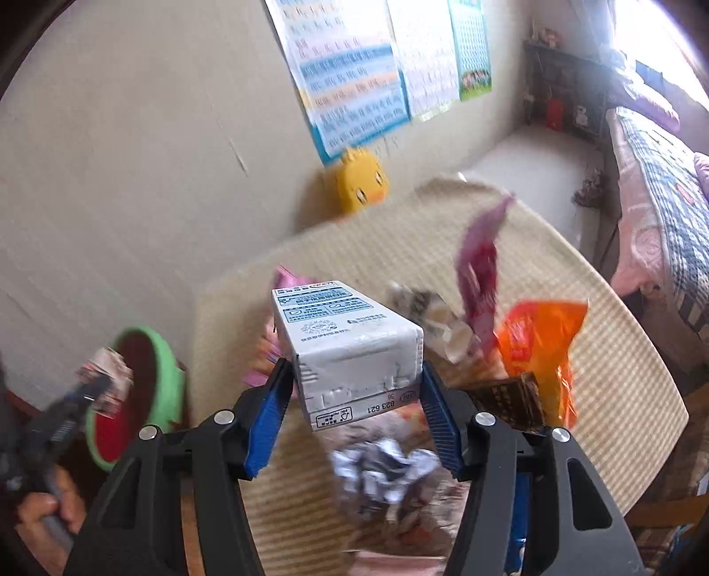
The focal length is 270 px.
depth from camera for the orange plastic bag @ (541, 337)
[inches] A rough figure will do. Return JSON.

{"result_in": 6}

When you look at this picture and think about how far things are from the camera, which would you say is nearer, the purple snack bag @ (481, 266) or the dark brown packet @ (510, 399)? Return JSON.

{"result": "dark brown packet"}

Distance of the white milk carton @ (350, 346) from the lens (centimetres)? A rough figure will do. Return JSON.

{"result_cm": 10}

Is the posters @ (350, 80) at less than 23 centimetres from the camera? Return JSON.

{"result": false}

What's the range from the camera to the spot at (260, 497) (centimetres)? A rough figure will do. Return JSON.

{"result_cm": 19}

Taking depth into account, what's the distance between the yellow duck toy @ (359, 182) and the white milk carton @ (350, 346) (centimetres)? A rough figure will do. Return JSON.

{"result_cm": 65}

